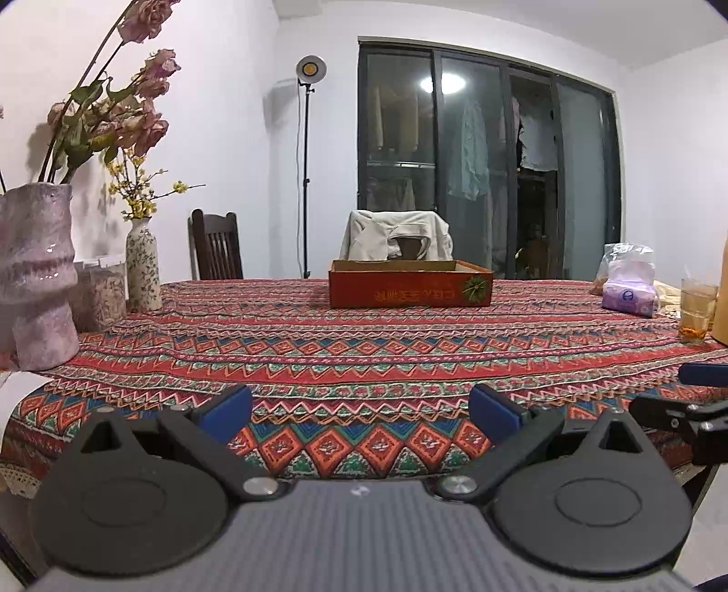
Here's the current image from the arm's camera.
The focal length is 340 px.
(1) Does the jar seen at <103, 292> appear closer to the camera than the draped chair seen at <395, 239> in this picture? Write 1 for yes and 0 for no.
Solution: 1
(2) Give me the depth of the tabletop seen at <387, 351>. Reply in plain English.
Solution: The tabletop seen at <387, 351> sits about 0.4 meters away.
(3) Give the depth of the snack box seen at <411, 288> relative to the camera. Reply in plain English.
Solution: It's 0.6 meters away.
(4) distance camera the tissue pack seen at <628, 296>
Reply in plain English.
Solution: Somewhere near 0.6 meters.
(5) Seen from the camera, which is farther off, the surface at <420, 155> or the surface at <96, 148>? Reply in plain English.
Solution: My answer is the surface at <420, 155>.
